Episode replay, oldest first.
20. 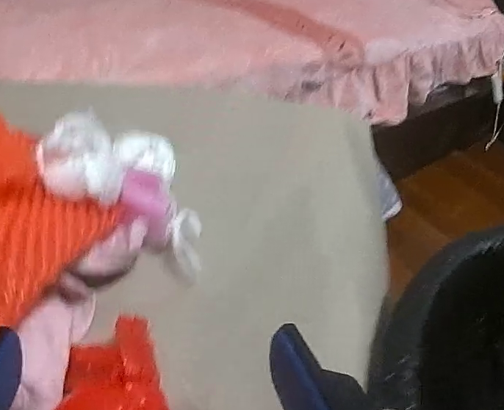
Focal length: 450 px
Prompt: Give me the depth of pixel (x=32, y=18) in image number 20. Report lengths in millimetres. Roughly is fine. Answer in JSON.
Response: {"estimate_mm": 928}

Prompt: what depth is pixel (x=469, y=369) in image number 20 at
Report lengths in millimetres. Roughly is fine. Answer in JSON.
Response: {"estimate_mm": 287}

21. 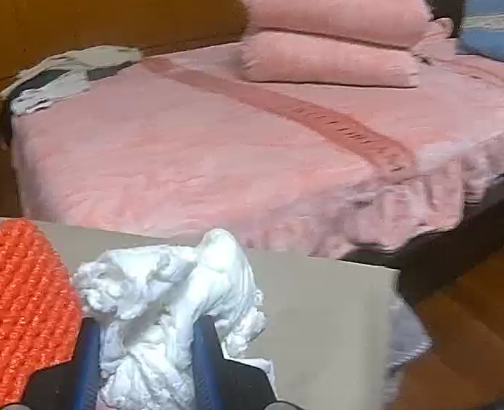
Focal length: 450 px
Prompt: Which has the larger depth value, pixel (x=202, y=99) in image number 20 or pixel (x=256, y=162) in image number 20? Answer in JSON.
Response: {"estimate": "pixel (x=202, y=99) in image number 20"}

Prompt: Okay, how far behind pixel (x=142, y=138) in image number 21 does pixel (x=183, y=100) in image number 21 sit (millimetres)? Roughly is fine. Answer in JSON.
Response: {"estimate_mm": 281}

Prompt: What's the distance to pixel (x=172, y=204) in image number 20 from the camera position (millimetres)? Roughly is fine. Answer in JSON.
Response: {"estimate_mm": 263}

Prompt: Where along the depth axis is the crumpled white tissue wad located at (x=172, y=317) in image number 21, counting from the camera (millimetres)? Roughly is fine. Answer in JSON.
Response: {"estimate_mm": 118}

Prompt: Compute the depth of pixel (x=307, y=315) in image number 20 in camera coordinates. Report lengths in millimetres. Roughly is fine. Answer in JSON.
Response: {"estimate_mm": 247}

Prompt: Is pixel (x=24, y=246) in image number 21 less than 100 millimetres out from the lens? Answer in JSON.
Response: {"estimate": false}

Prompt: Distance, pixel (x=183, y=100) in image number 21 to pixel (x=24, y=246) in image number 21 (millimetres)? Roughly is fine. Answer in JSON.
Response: {"estimate_mm": 1175}

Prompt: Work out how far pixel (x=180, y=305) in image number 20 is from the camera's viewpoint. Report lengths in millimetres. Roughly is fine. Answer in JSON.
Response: {"estimate_mm": 245}

